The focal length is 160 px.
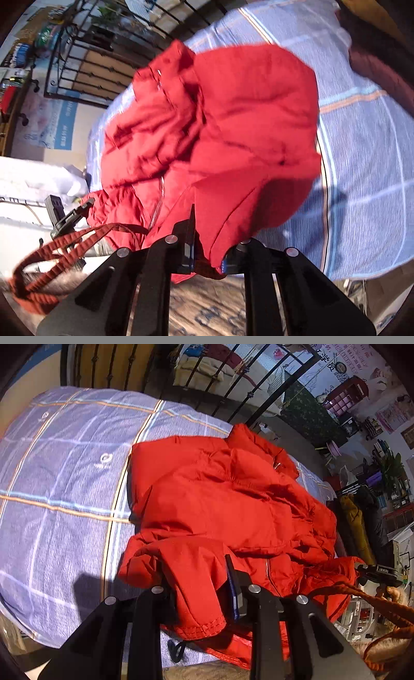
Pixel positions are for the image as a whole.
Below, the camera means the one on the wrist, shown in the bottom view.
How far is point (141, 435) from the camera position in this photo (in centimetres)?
28.9

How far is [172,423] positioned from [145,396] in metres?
0.166

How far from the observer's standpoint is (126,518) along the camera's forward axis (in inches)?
8.59

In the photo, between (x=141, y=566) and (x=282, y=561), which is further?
(x=282, y=561)

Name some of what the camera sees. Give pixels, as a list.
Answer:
- large red padded jacket (220,504)
- blue checked sheet (65,468)

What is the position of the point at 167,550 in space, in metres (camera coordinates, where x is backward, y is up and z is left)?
(-0.094, -0.020, 0.024)

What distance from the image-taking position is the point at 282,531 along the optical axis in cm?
26.5

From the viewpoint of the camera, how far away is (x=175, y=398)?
1.099 metres

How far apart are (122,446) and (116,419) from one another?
109 millimetres

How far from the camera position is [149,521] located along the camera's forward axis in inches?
7.13

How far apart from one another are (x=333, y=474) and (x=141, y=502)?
311.4cm

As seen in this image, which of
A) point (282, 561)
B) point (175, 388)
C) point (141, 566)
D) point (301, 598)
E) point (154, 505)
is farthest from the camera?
point (175, 388)

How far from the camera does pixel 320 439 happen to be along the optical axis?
2.013 m

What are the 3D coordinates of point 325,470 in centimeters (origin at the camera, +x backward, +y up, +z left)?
(-205.8, 82.1, -199.4)

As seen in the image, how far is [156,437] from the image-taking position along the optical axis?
0.304m

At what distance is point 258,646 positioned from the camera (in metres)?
0.043

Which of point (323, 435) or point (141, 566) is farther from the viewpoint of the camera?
point (323, 435)

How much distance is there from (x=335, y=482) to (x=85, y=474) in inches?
106.15
